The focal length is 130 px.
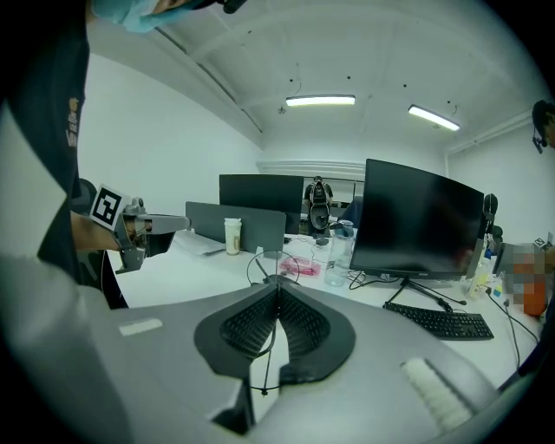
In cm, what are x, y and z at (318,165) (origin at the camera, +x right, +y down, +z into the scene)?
(91.8, -131.6, 295.5)

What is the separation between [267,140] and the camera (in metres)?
3.511

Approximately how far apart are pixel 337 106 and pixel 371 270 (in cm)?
337.6

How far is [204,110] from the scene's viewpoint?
165.7 cm

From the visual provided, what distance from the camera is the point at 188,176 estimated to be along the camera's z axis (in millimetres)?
1637

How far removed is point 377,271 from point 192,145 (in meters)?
2.471

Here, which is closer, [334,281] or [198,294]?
[198,294]

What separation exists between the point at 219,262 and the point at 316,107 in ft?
11.518

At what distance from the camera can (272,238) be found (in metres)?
0.656

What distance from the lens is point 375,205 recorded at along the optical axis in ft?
1.151

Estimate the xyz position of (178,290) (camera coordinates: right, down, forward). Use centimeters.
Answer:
(-33.8, 23.6, 33.4)

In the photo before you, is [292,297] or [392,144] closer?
[292,297]

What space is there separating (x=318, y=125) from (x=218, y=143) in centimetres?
252.8

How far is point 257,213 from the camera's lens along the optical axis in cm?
66.8

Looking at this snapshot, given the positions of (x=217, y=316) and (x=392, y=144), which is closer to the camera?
(x=217, y=316)

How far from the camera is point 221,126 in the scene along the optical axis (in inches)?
82.66

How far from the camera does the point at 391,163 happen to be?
31.2cm

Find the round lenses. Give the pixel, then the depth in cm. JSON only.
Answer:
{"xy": [270, 267], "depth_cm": 58.4}
